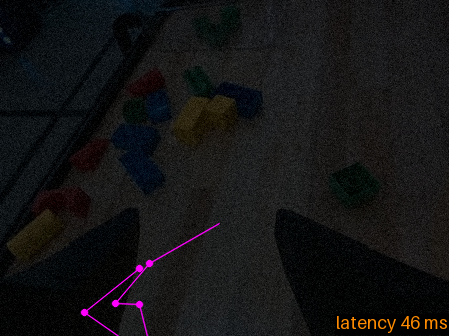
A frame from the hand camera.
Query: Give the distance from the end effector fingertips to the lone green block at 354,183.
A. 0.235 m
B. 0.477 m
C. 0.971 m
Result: A
